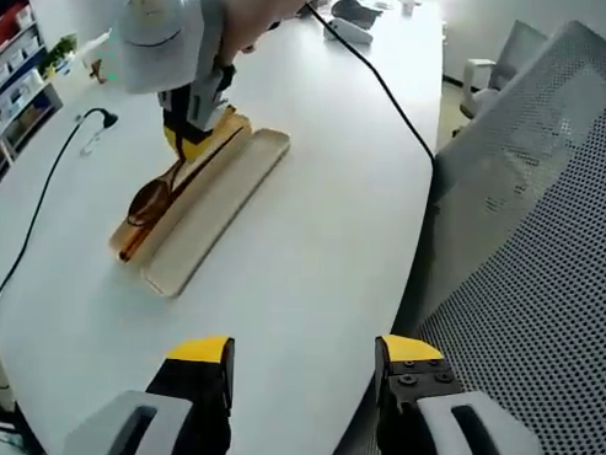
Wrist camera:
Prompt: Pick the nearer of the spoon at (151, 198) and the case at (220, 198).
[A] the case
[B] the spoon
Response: [B]

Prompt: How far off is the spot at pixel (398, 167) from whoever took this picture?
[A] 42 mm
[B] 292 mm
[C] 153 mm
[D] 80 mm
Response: [B]

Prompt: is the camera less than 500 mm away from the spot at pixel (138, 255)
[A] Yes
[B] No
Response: [A]

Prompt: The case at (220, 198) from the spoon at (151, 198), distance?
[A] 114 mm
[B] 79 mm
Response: [B]

